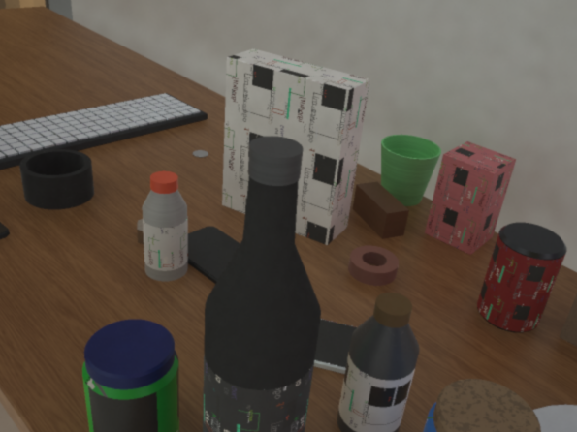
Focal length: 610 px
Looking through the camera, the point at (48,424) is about 20.9 in away.
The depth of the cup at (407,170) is 35.2 in.
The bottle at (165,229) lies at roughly 27.0 in from the camera.
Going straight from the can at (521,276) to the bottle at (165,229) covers 15.6 in.
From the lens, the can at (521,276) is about 25.6 in away.
